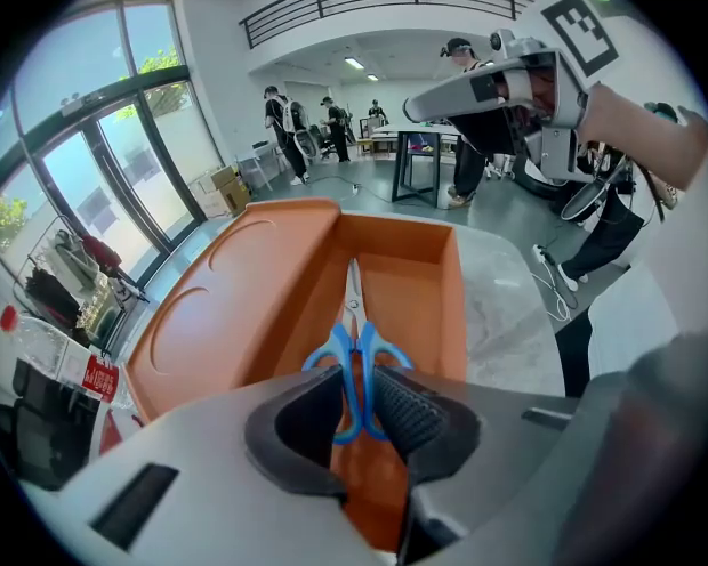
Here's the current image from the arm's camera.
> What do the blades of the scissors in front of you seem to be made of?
Shiny metal
> Need the camera-distance difference: the spot at pixel (385, 158) minus the spot at pixel (362, 194). I need it in millimeters.
1059
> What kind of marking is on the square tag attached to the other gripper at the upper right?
It has a black-and-white blocky pattern, like a fiducial marker.
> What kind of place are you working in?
A large, bright indoor room
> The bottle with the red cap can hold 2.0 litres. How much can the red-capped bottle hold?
2.0 litres
